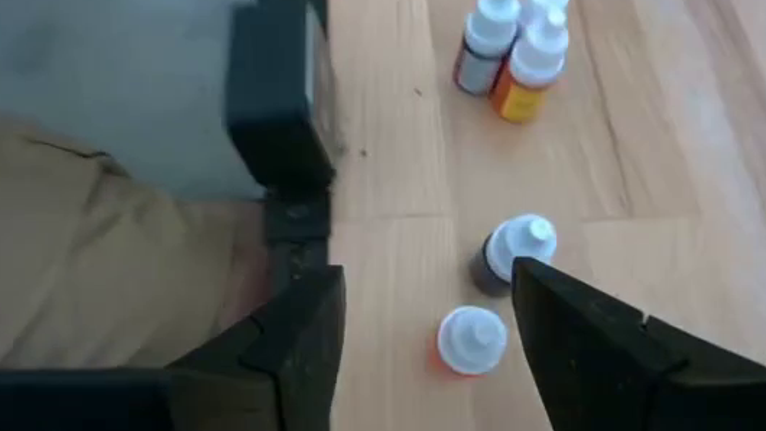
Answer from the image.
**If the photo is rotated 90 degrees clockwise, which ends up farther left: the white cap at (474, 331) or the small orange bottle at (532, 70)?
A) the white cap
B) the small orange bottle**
A

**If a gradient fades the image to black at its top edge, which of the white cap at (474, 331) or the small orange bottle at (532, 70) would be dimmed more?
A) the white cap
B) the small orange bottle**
B

